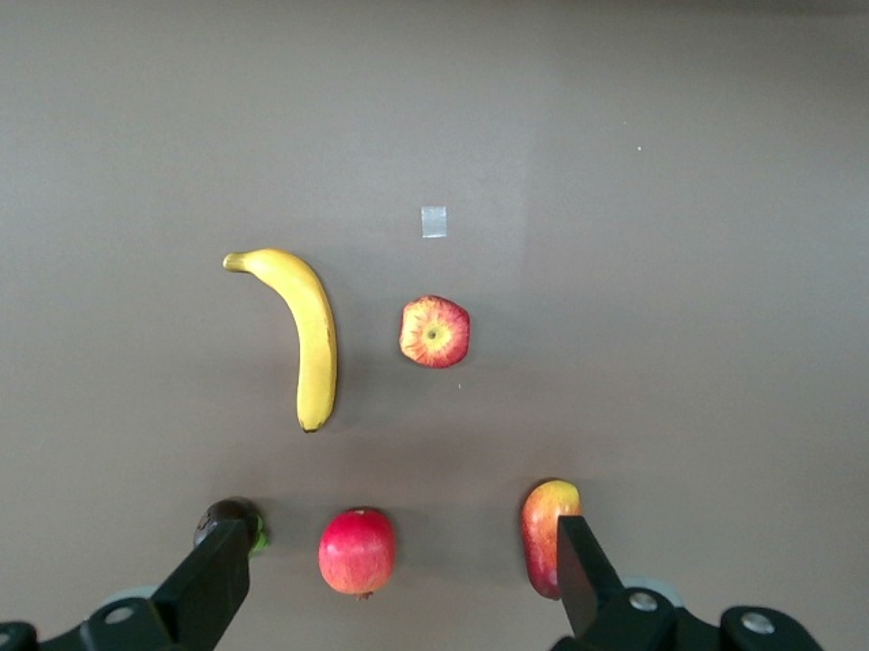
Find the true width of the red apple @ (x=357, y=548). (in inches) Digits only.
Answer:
2.8
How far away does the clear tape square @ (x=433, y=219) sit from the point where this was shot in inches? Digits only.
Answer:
20.5
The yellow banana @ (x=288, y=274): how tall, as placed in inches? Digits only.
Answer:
1.4
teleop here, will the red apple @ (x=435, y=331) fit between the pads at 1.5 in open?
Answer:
no
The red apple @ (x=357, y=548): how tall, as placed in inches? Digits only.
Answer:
2.5
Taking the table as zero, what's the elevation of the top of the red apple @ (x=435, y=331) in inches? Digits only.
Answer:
2.3
